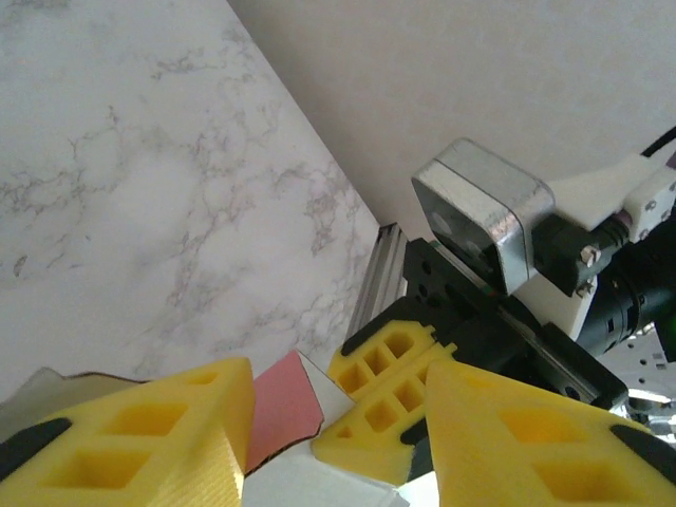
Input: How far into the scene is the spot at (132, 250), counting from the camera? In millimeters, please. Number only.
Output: 332
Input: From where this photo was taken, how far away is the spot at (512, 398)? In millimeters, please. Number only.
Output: 72
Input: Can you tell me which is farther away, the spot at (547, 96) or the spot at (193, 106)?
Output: spot at (547, 96)
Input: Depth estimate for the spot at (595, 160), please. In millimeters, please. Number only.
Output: 596
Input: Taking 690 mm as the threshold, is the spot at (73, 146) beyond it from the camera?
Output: no
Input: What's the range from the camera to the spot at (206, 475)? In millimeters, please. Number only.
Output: 65
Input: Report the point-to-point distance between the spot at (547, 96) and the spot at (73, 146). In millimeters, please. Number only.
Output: 561
